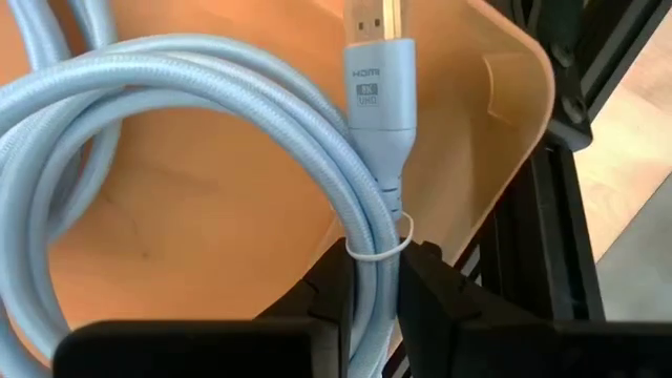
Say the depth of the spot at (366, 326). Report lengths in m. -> 0.092 m
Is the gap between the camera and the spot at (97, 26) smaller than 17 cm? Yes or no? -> Yes
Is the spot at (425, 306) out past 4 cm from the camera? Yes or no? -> Yes
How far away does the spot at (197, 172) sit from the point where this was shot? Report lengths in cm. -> 14.2 cm
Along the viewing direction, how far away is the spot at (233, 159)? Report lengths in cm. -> 14.2 cm
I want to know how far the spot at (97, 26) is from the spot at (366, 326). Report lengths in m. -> 0.124 m
